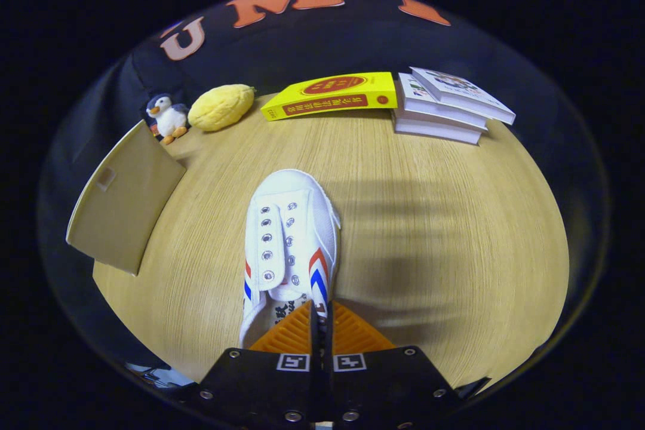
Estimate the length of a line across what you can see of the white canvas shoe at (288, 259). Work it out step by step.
Actual size ≈ 7.0 cm
Endpoints: (246, 257), (336, 262)
Apparent size = sqrt((336 - 246)^2 + (262 - 257)^2) = 90 px
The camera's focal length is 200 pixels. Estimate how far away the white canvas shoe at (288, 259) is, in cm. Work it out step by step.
Distance = focal length * actual size / apparent size = 200 * 7.0 / 90 = 15.6 cm
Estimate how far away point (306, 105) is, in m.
0.30
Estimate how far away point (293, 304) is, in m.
0.14
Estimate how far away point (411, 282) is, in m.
0.17
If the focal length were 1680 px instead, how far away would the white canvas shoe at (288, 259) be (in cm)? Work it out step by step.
Distance = focal length * actual size / apparent size = 1680 * 7.0 / 90 = 130.7 cm
